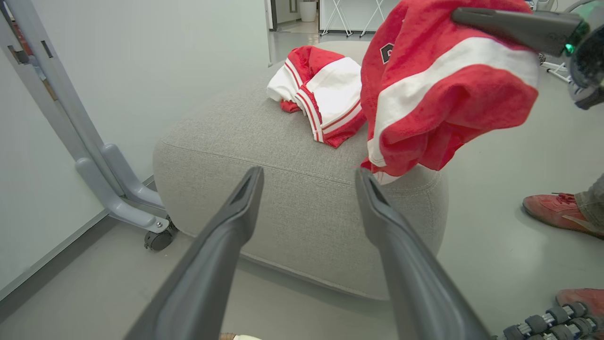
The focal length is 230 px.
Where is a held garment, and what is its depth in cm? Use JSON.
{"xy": [434, 89], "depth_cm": 15.4}
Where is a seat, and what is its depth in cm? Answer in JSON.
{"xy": [282, 156], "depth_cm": 36.1}
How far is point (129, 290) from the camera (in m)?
0.517
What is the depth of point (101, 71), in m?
0.553
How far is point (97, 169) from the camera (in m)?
0.576
